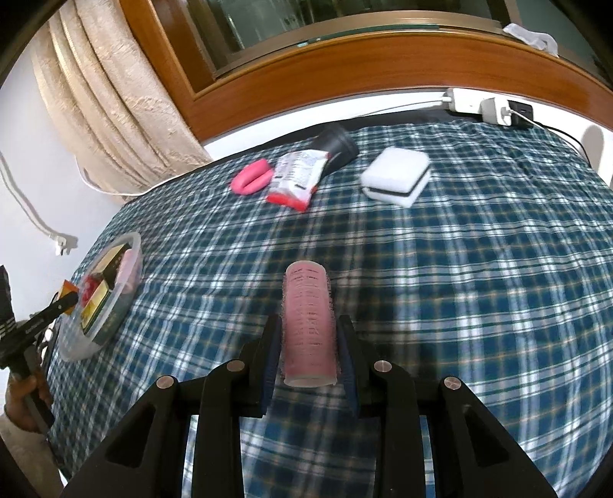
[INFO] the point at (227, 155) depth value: 19.5 inches
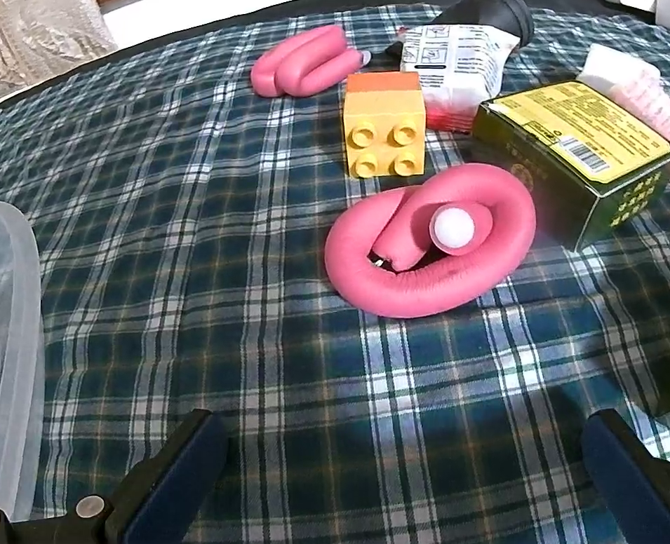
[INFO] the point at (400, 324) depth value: 5.0 inches
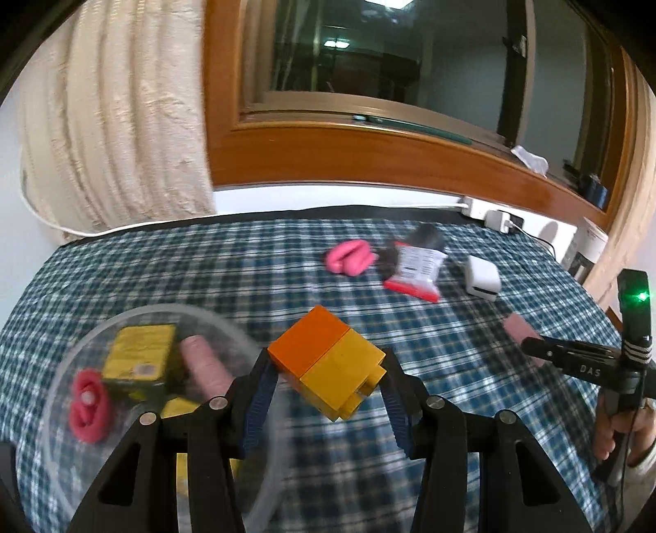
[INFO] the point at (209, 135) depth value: 12.1 inches
